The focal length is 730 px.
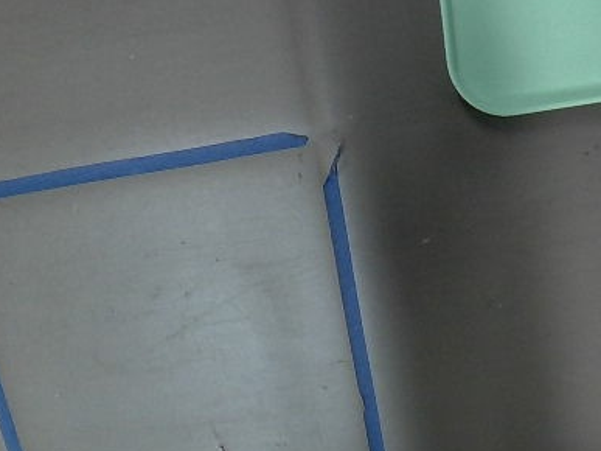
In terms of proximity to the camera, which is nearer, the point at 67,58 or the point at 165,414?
the point at 67,58

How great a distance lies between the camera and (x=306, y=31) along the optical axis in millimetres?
425

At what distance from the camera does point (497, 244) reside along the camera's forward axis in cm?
44.1

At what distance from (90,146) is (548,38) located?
275 mm

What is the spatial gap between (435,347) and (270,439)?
0.127 m

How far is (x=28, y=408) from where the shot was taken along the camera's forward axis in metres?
0.490

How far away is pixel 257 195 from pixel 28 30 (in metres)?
0.156

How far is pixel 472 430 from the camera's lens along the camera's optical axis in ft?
1.536

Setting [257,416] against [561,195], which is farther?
[257,416]

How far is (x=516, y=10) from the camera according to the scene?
16.21 inches

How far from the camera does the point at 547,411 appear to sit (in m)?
0.461

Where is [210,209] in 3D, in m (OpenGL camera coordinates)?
(-0.054, 0.010, -0.452)

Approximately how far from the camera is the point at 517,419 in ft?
1.522

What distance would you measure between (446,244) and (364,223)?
53 mm

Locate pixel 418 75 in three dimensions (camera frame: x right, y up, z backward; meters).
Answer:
(0.069, 0.087, -0.425)

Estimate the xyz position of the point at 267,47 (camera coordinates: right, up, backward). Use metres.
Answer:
(-0.018, 0.101, -0.429)

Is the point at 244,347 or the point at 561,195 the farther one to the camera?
the point at 244,347

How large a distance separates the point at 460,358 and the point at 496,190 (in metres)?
0.111

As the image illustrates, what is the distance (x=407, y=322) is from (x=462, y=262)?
0.171ft

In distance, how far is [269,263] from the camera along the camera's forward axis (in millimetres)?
456

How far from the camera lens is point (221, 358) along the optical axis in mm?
471
